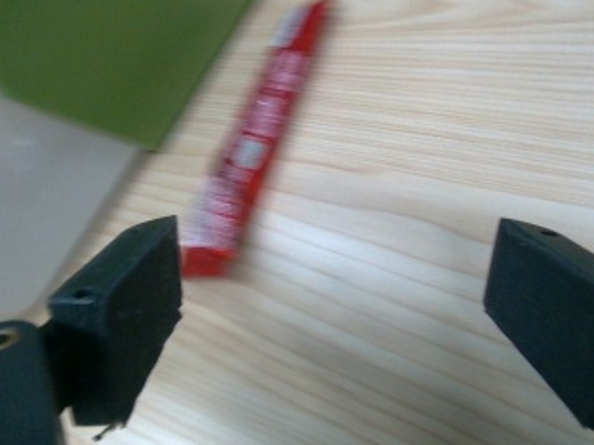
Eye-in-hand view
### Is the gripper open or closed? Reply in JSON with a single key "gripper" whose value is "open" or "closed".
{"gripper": "open"}

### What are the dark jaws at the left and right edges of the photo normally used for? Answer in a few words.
Gripping and holding objects

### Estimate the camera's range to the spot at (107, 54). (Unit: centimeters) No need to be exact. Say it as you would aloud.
Sixteen centimetres.

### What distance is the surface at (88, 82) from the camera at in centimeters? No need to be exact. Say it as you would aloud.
Fifteen centimetres.

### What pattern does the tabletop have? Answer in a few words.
Light wood grain lines

